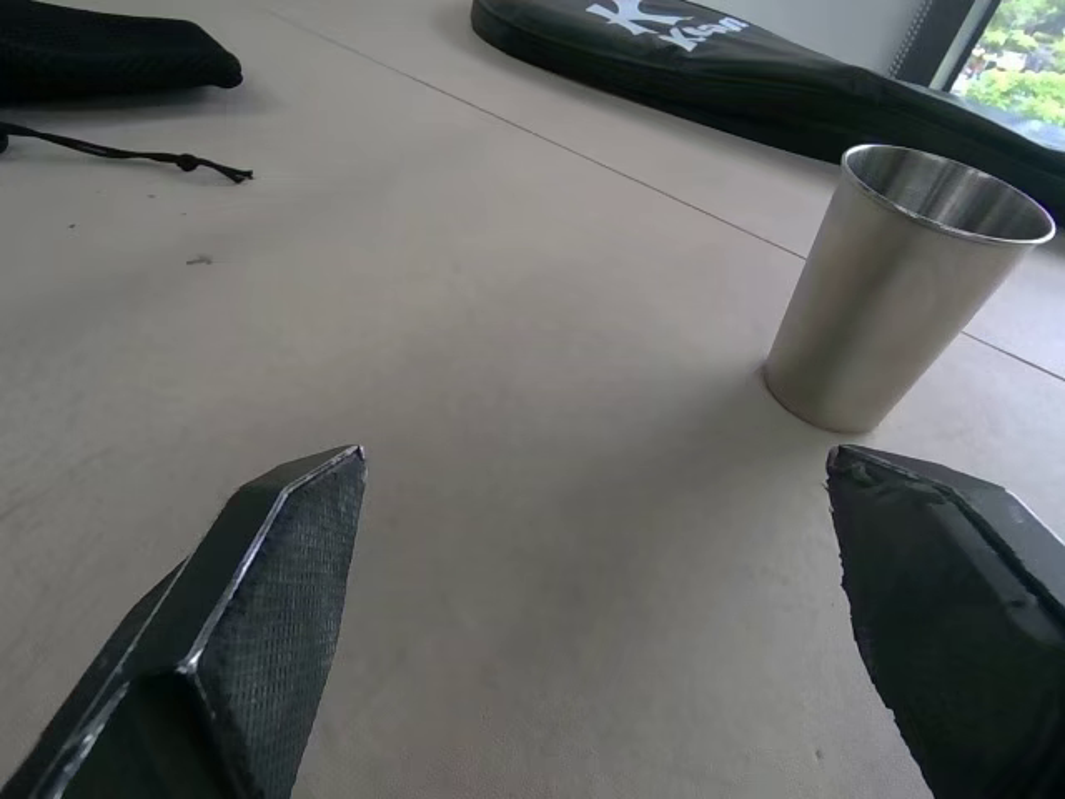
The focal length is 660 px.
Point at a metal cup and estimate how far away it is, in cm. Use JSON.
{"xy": [922, 233], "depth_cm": 18.0}
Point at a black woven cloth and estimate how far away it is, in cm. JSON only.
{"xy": [120, 57], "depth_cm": 30.1}
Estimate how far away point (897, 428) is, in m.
0.234
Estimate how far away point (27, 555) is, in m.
0.149
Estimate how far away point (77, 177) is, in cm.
27.0
